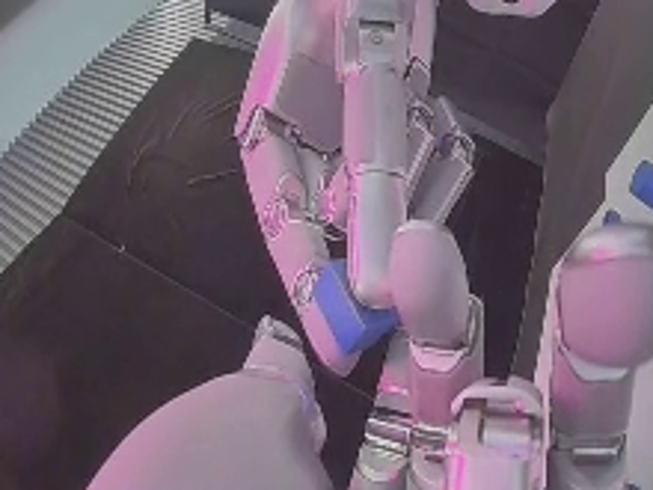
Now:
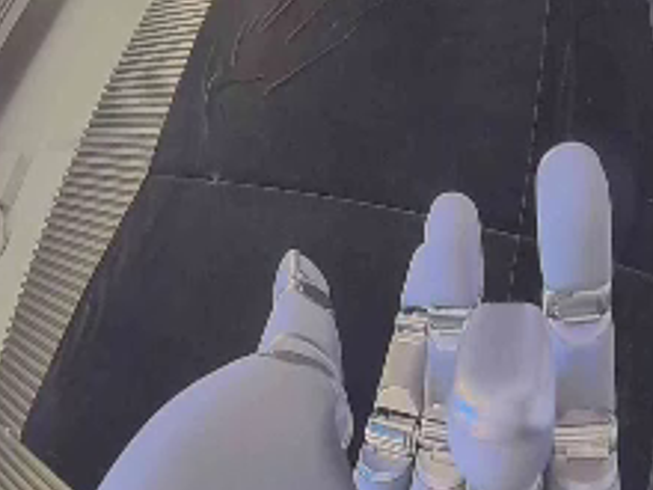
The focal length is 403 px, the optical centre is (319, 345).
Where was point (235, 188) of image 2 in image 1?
[135, 268]
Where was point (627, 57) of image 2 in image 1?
[533, 265]
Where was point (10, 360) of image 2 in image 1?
out of view
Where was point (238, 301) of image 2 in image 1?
[110, 385]
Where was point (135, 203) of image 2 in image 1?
[40, 238]
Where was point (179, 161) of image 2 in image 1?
[93, 214]
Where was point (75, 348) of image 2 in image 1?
out of view
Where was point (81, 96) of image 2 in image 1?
[23, 101]
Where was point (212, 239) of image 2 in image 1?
[100, 310]
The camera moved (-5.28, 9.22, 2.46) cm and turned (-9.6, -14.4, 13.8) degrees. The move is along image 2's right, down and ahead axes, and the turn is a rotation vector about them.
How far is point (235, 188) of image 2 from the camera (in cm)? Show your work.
Same point in image 1: (135, 268)
Lens distortion: too large to triangulate
Depth by eye ~ 103.3 cm
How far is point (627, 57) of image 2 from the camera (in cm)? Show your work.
Same point in image 1: (533, 265)
Lens distortion: too large to triangulate
Depth by eye ~ 68.5 cm
